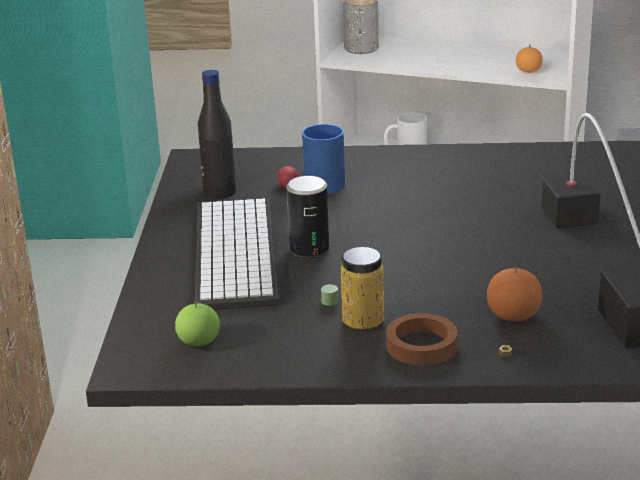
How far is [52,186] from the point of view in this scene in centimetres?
346.2

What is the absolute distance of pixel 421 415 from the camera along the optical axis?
8.954 ft

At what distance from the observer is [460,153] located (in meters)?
2.40

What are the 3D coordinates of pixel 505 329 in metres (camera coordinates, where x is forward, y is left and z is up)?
(1.833, -0.273, -0.132)

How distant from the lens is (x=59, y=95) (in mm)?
3335

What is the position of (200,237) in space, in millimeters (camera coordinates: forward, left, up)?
(2099, 201, 4)

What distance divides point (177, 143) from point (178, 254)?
6.862 ft

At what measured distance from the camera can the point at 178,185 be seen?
2320mm

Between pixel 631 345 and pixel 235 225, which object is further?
pixel 235 225

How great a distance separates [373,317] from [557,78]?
126.1 centimetres

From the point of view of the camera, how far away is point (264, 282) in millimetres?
1951

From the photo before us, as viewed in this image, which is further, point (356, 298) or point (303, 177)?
point (303, 177)

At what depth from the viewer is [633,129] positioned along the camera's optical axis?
9.484ft

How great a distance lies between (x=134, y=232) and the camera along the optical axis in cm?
354.4

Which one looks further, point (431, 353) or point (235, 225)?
point (235, 225)

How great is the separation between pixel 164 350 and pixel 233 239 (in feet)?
1.06

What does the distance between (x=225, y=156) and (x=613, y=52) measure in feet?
4.67
